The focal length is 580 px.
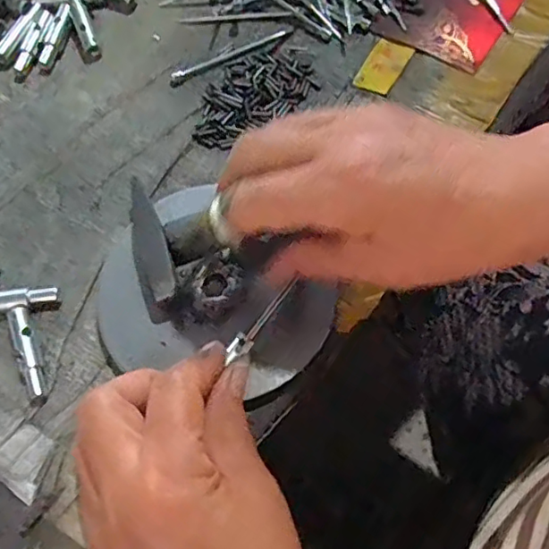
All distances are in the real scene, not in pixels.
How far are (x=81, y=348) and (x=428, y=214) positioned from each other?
195mm

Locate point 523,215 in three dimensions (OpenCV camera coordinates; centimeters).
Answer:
(10.0, -2.4, 23.5)

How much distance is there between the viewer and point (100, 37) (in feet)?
1.346

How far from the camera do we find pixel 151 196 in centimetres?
34.7

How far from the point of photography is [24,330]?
0.310 m

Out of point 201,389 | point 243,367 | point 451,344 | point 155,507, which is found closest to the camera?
point 155,507

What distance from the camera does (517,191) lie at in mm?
229

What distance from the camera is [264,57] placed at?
15.19 inches

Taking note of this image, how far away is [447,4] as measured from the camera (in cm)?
40.0

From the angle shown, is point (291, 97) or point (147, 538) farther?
point (291, 97)

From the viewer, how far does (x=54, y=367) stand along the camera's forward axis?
311mm

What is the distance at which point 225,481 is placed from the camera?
0.239 meters

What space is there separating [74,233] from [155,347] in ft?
0.310

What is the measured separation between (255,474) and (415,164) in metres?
0.145

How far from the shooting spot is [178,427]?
0.232 metres

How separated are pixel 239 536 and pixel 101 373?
12.4cm

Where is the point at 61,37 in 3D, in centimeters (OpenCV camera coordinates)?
(-14.7, -16.4, 40.2)

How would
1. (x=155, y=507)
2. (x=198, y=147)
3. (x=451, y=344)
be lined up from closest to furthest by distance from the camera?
1. (x=155, y=507)
2. (x=198, y=147)
3. (x=451, y=344)

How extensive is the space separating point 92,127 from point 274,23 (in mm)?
144

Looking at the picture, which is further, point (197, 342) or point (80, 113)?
point (80, 113)

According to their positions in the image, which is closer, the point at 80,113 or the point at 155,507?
the point at 155,507

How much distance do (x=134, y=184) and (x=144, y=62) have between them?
11.9 cm

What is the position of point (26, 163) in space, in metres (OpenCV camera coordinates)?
(-0.157, -0.070, 0.368)
